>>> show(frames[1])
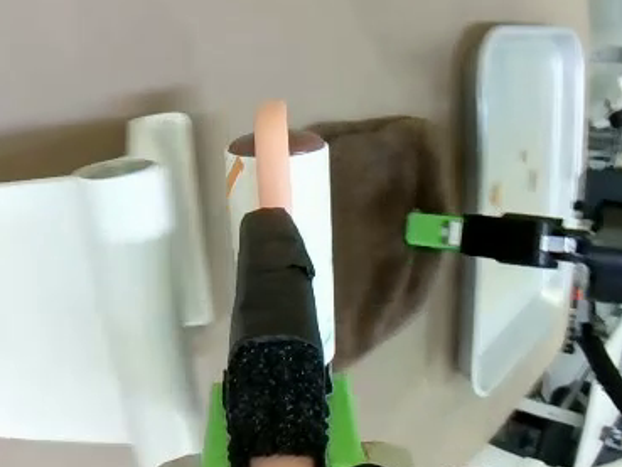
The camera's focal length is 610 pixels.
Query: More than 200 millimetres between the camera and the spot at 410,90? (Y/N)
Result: Y
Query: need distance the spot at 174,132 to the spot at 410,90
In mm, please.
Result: 232
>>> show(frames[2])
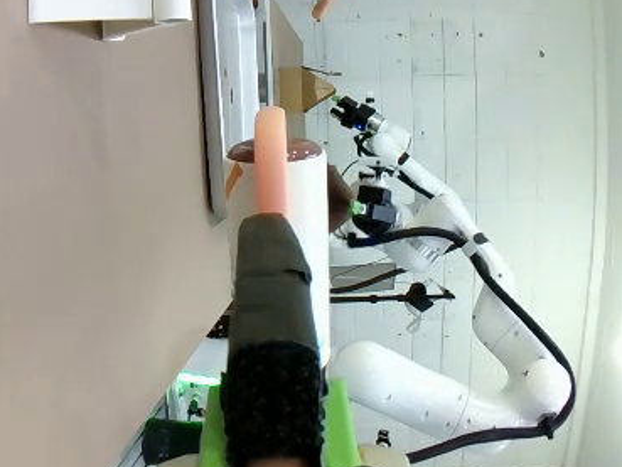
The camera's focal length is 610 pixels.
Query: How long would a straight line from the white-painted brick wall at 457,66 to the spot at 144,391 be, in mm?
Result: 3831
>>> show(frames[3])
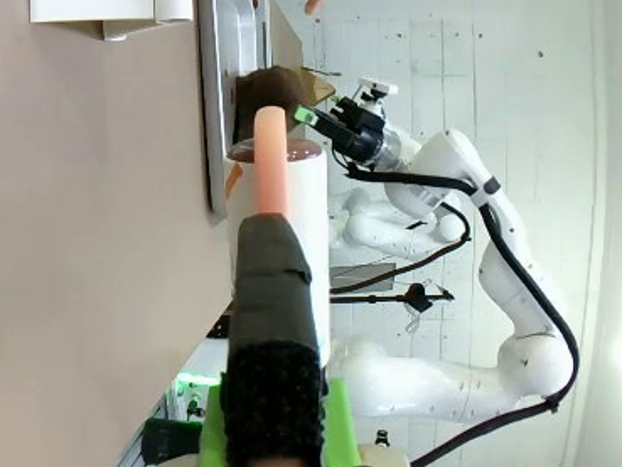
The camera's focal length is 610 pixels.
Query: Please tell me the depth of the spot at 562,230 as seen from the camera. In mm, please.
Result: 3961
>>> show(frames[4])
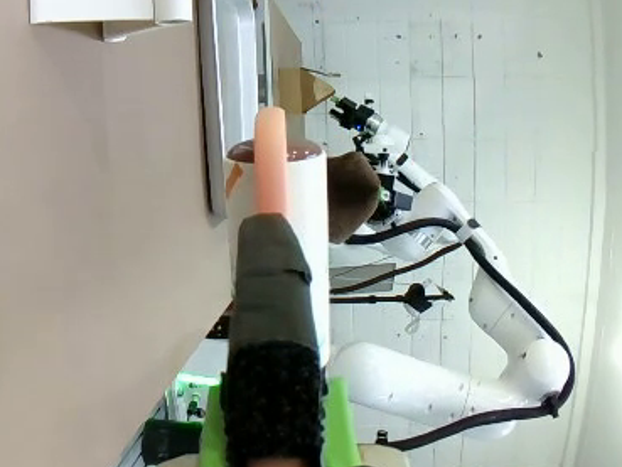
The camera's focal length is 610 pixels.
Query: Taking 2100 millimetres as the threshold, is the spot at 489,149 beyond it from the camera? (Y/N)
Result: Y
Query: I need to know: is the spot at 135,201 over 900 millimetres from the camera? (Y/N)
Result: N
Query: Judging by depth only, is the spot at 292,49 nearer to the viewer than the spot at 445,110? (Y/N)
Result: Y
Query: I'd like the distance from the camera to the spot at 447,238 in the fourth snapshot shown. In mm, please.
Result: 1316
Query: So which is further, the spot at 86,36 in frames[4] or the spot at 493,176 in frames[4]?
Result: spot at 493,176 in frames[4]
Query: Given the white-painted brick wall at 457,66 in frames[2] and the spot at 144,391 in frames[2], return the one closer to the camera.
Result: spot at 144,391 in frames[2]
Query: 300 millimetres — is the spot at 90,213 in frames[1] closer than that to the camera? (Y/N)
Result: Y
